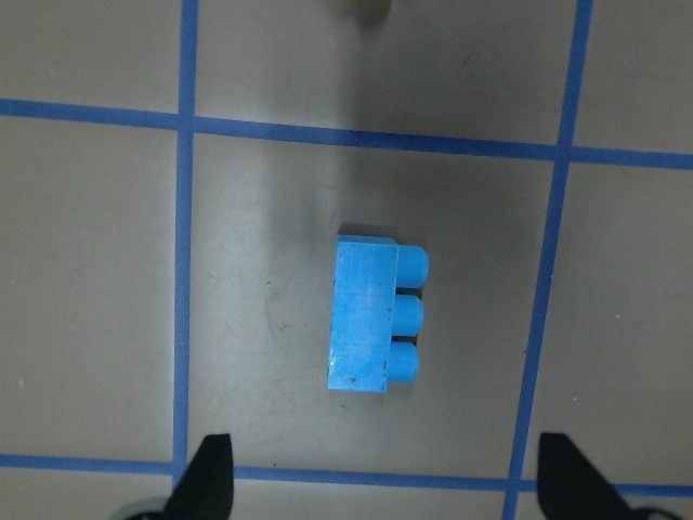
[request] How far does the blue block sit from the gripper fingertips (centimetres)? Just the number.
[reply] 15.1
